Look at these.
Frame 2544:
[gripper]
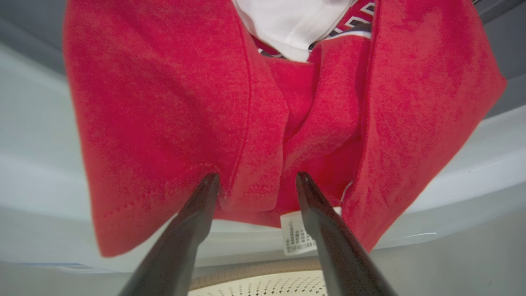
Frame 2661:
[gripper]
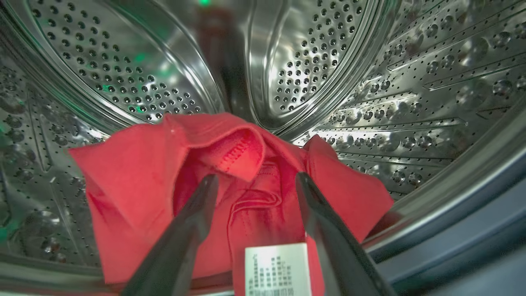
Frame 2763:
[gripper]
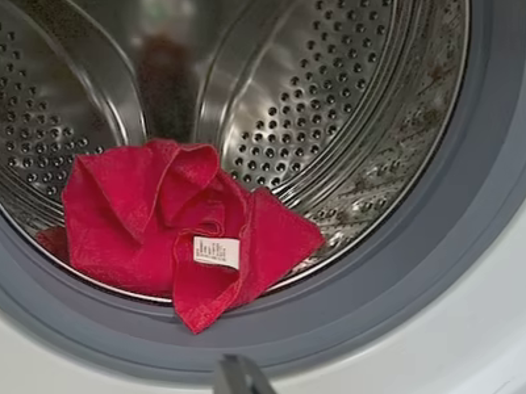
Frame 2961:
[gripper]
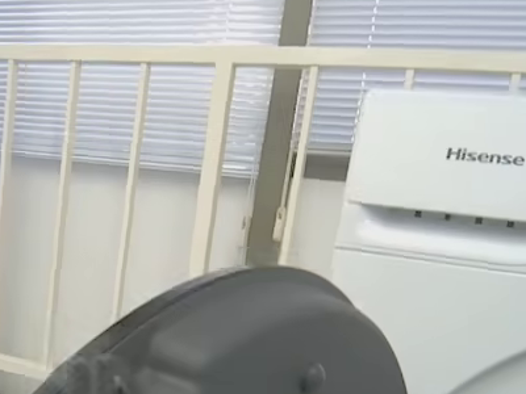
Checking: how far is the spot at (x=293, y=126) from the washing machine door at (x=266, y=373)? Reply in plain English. Taking depth into account, the spot at (x=293, y=126) and the washing machine door at (x=266, y=373) are 1149 mm apart.
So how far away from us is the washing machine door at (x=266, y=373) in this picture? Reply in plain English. From the viewpoint of this photo, the washing machine door at (x=266, y=373) is 263 mm away.
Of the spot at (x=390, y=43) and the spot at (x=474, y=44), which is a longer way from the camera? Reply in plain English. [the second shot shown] Of the spot at (x=390, y=43) and the spot at (x=474, y=44), the one farther from the camera is the spot at (x=390, y=43).
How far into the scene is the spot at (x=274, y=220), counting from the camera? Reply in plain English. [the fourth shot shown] The depth of the spot at (x=274, y=220) is 1393 mm.
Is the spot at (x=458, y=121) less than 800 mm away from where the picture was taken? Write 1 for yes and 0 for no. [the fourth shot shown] 1
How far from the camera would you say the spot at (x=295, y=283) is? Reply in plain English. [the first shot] The image puts the spot at (x=295, y=283) at a depth of 208 mm.
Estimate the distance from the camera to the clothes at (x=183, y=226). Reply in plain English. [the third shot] The z-distance from the camera to the clothes at (x=183, y=226) is 425 mm.
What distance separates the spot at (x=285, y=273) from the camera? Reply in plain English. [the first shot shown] In camera coordinates, the spot at (x=285, y=273) has a depth of 204 mm.
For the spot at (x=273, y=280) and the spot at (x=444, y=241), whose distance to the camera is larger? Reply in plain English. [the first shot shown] Measured from the camera, the farther of the spot at (x=273, y=280) and the spot at (x=444, y=241) is the spot at (x=444, y=241).
